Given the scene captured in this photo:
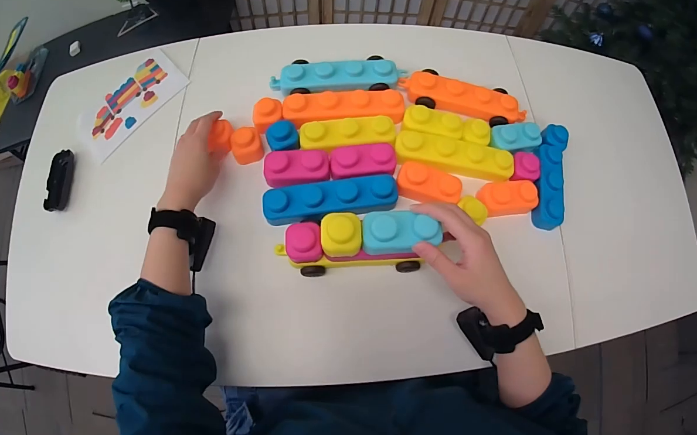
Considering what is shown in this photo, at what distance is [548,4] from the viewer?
1025 millimetres

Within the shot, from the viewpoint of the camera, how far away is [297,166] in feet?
1.537

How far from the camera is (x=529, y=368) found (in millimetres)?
342

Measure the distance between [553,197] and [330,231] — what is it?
332 millimetres

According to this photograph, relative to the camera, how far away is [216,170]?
0.448 meters

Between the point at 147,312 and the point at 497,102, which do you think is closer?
the point at 147,312

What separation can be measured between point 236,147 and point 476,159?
1.107 ft

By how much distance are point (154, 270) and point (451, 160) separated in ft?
1.316

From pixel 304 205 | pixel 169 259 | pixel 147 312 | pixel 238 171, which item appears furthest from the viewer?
pixel 238 171

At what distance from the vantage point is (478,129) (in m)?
0.497

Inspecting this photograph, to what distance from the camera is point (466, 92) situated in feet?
1.677

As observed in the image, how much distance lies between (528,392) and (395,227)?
9.65 inches

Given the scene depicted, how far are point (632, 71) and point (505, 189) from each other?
0.545 metres

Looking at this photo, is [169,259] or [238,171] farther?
[238,171]

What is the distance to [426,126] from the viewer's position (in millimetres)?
497

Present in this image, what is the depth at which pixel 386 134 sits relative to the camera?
1.619ft

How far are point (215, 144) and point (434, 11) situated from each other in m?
1.051

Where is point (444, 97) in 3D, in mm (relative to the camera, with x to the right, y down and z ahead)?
(144, -186, 520)

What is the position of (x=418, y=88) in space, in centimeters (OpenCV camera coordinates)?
(10.4, -20.0, 52.3)

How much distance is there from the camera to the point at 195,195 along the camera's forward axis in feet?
1.319

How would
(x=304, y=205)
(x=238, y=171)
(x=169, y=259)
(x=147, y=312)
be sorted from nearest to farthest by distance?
(x=147, y=312), (x=169, y=259), (x=304, y=205), (x=238, y=171)

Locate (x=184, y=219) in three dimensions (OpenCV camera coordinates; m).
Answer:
(-0.192, 0.001, 0.393)

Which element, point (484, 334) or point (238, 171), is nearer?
point (484, 334)
